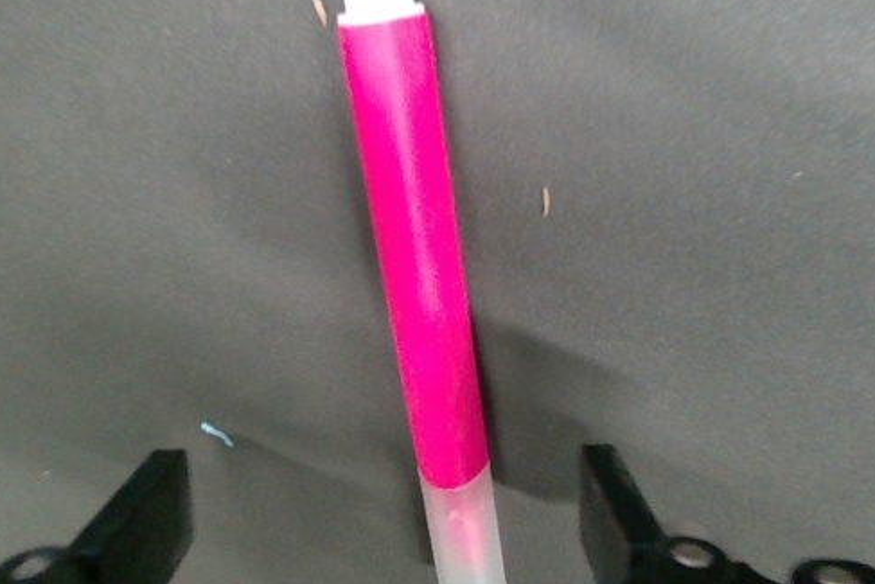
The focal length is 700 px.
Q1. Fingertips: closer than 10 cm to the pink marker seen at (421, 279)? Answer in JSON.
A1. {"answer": true}

